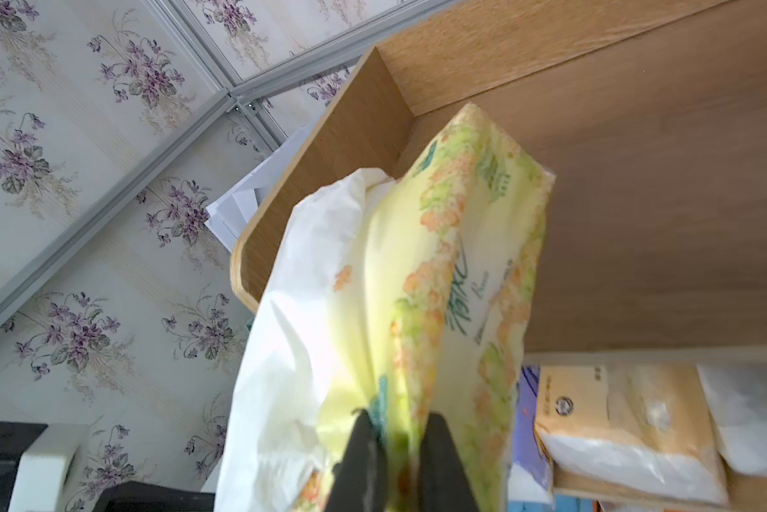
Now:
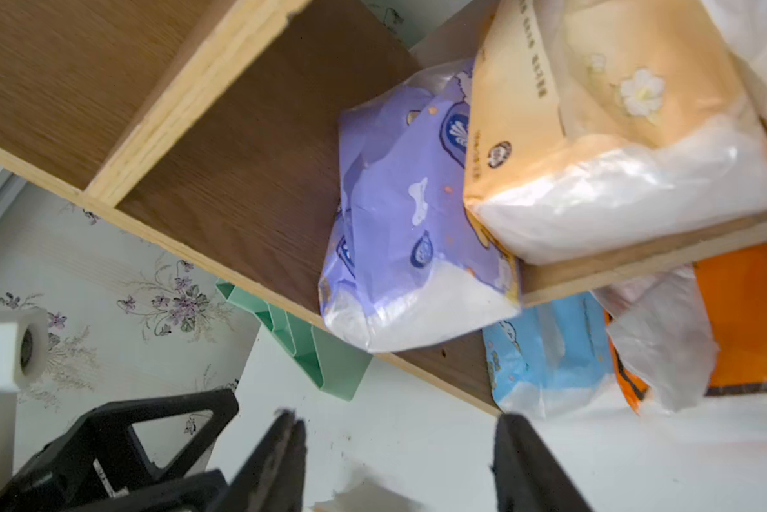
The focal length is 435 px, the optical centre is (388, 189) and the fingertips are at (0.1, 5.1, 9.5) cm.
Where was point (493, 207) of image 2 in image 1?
[553, 439]
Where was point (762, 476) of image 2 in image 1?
out of view
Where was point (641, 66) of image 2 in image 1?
[661, 398]
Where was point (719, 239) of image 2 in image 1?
[682, 505]
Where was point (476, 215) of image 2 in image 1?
[541, 437]
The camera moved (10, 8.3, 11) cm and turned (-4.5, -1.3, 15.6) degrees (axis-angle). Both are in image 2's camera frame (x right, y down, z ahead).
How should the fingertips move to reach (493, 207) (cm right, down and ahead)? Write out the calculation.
In image 1: (553, 439)
Lens distortion: small, but non-square pixels can throw off triangulation
Depth by eye ≈ 16.3 cm
Right of the camera = (x - centre x) × depth / focal length = (493 - 388) × 16.3 / 435 = 3.9 cm
Down from the camera = (y - centre y) × depth / focal length = (207 - 189) × 16.3 / 435 = 0.7 cm
From the fingertips = (right, down, depth) - fingertips = (3.9, 0.7, 16.3) - (0.1, 5.1, 9.5) = (3.8, -4.4, 6.8) cm
Between the fingers? no
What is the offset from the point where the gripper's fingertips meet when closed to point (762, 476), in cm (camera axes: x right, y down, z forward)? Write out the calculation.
In image 1: out of view, so can't triangulate
Depth by eye ≈ 23.1 cm
Right of the camera ≈ 19.9 cm
Down from the camera ≈ 14.3 cm
From the fingertips = (right, down, depth) - fingertips = (19.9, 14.3, 23.1) - (0.1, 5.1, 9.5) = (19.8, 9.2, 13.6) cm
Between the fingers? no
